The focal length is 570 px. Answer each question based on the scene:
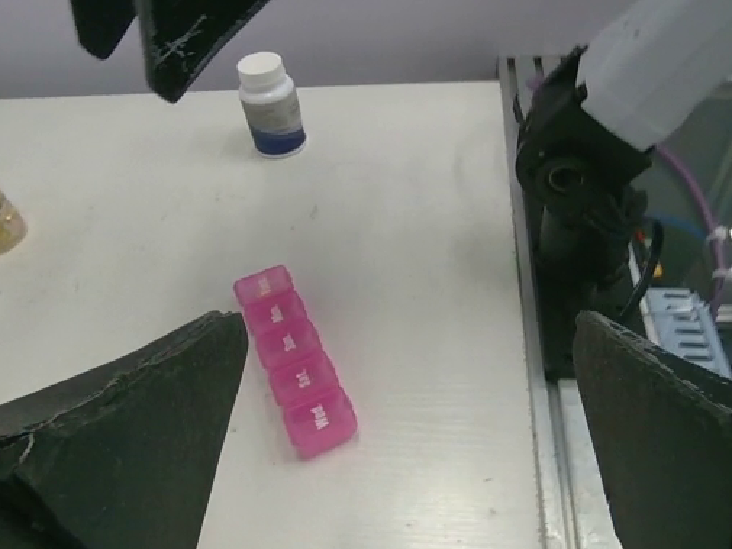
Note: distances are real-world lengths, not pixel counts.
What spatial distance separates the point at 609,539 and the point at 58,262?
1.488 ft

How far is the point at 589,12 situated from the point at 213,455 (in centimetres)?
61.5

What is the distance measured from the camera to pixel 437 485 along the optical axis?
32.5 centimetres

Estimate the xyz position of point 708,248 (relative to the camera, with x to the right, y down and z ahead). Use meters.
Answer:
(0.260, -0.020, 0.412)

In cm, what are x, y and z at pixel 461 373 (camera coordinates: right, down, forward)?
(6.3, 6.4, 37.1)

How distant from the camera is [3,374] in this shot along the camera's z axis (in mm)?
417

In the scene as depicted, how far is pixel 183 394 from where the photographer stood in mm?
116

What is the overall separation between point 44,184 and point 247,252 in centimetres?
24.4

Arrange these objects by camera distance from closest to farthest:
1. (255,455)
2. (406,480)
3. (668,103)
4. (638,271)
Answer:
(668,103), (406,480), (255,455), (638,271)

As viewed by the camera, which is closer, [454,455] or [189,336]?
[189,336]

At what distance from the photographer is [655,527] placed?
0.313 ft

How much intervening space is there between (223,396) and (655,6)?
0.265m

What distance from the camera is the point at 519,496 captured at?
31.5 cm

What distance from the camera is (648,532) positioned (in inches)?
3.90

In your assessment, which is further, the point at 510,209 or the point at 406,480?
the point at 510,209

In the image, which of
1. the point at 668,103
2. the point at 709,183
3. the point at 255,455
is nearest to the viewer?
the point at 668,103

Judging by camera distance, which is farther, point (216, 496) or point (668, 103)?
point (216, 496)

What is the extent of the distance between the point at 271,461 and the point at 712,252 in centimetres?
34.7

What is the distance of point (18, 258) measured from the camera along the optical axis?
1.626 ft

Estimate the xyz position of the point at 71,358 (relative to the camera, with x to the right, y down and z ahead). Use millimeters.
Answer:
(-209, 60, 419)

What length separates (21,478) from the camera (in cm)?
7.0

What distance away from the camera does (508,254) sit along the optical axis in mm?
433

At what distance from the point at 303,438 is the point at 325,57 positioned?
18.37 inches
